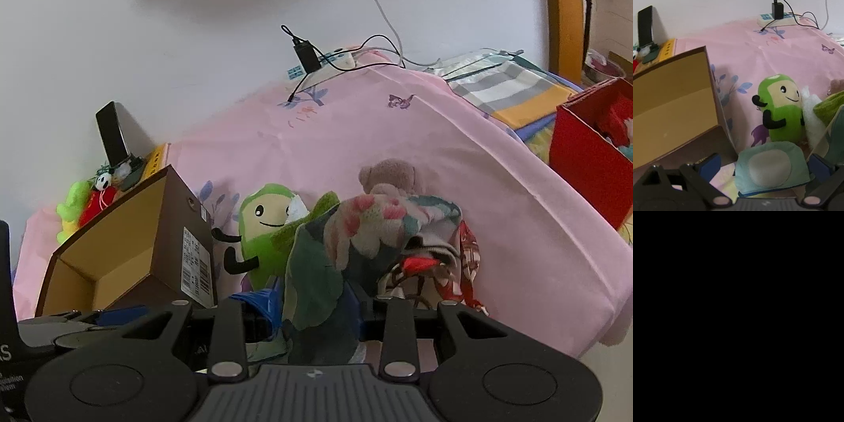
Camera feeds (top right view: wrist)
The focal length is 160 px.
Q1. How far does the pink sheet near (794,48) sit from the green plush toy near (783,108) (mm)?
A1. 231 mm

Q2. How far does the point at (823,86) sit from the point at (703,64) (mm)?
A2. 240 mm

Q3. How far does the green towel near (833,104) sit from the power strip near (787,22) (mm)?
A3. 439 mm

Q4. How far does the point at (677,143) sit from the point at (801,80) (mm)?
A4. 262 mm

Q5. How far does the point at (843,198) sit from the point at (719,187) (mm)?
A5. 211 mm

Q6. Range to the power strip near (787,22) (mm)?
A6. 485 mm

